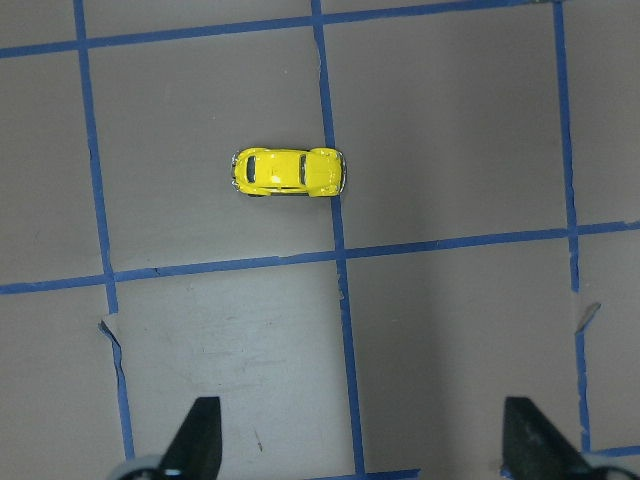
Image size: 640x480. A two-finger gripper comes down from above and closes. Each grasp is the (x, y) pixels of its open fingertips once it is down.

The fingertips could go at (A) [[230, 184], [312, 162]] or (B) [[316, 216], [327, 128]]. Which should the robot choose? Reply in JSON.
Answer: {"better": "B", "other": "finger_hits_object"}

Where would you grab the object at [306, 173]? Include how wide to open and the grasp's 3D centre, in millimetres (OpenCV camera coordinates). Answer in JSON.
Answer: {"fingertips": [[290, 141], [290, 205]], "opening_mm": 64, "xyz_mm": [-35, -67, 470]}

